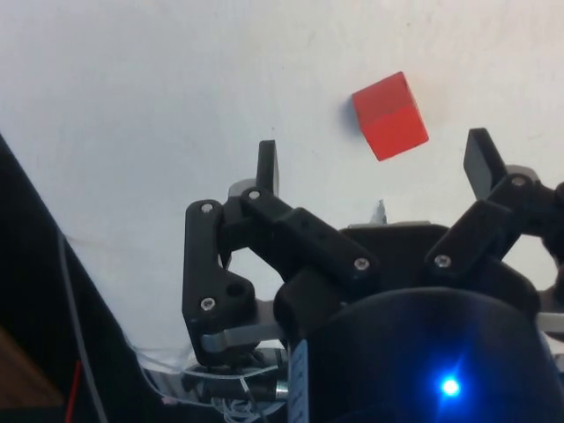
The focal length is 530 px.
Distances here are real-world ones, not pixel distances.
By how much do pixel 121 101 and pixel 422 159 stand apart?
1.013 feet

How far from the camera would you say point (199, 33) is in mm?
449

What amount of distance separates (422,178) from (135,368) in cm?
74.7

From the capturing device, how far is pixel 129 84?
18.97 inches

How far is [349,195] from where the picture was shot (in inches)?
23.77

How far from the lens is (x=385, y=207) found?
62.3 cm

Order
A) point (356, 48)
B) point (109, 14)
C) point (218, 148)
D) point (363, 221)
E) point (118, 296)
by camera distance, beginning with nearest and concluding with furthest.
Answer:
point (109, 14)
point (356, 48)
point (218, 148)
point (363, 221)
point (118, 296)

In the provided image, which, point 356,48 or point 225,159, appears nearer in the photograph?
point 356,48

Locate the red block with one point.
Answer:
[390, 116]

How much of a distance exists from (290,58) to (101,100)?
177 millimetres

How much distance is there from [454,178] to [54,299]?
0.907 m

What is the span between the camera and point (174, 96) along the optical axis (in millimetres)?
493

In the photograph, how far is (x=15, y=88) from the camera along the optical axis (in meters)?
0.480

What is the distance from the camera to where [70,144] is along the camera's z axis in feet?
1.738

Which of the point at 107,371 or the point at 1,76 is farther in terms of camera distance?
the point at 107,371

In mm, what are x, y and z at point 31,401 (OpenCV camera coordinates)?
(-488, 348, 1044)

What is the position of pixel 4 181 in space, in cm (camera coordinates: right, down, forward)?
(-58.9, -8.5, 114.2)

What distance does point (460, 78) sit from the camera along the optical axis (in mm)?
495
